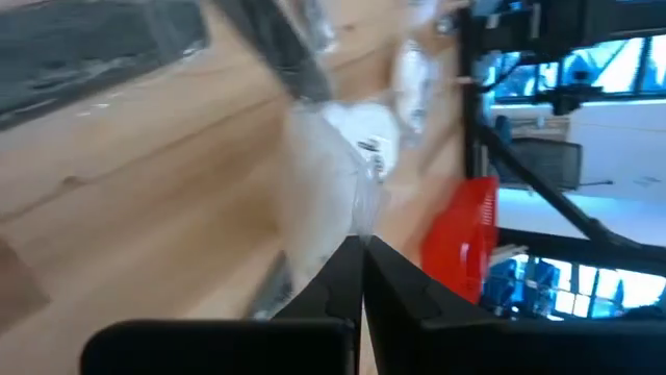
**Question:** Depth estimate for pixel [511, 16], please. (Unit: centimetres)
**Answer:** Roughly 47 cm.

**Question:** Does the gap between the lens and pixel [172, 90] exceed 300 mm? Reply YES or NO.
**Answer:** NO

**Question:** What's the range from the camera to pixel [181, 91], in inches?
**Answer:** Roughly 6 in from the viewpoint.

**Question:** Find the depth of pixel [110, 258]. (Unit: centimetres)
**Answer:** Roughly 13 cm.

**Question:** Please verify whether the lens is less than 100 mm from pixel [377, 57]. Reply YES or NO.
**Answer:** NO

